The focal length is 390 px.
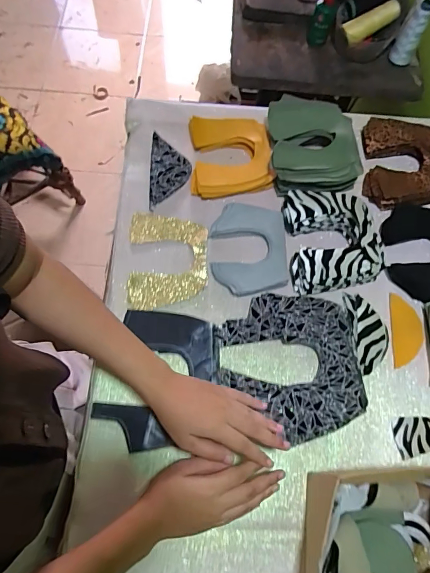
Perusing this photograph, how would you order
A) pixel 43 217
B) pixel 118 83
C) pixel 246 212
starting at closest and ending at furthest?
pixel 246 212 < pixel 43 217 < pixel 118 83

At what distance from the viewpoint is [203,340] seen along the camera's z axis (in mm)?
560

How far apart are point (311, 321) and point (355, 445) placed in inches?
6.85

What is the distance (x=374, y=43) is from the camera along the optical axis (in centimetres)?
76.3

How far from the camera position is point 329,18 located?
76.0 cm

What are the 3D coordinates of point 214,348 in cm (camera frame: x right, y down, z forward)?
(0.0, 8.9, 55.9)

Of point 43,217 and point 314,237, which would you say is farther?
point 43,217

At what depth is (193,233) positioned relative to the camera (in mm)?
621

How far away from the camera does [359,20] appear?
0.744 metres

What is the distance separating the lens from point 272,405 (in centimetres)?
52.2

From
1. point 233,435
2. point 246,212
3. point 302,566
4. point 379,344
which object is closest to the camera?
point 233,435

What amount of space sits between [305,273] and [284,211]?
0.120m

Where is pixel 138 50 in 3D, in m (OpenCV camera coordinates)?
(-0.350, -1.085, 1.804)

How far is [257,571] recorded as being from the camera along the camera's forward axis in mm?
471

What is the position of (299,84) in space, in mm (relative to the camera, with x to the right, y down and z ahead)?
(165, -396, 770)

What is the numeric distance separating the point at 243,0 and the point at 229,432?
2.802ft

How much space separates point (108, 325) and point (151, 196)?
0.968 ft

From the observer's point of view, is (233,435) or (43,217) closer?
(233,435)

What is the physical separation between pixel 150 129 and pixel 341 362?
1.664ft

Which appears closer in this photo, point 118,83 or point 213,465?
point 213,465

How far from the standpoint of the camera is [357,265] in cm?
58.0

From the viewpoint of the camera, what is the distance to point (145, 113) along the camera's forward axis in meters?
0.717

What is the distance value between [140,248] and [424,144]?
51.6cm
